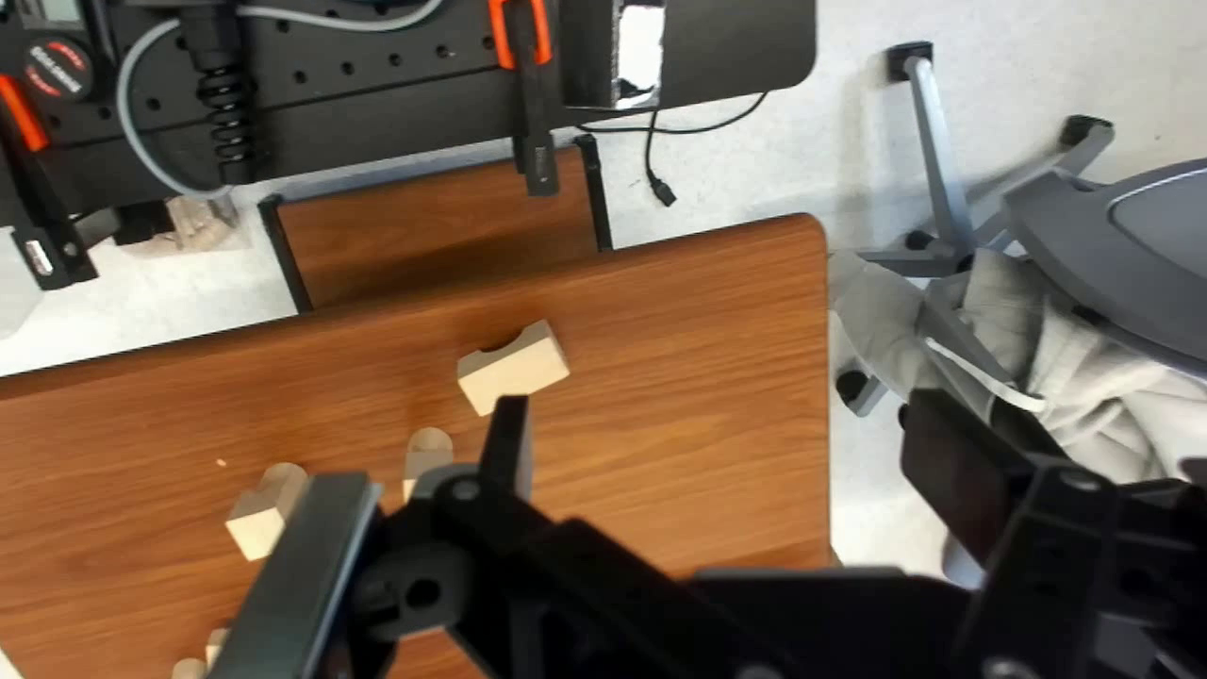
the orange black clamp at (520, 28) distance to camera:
35.5 centimeters
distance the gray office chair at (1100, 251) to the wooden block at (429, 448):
61.6 centimeters
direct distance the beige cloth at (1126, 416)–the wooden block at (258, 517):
74.6 centimeters
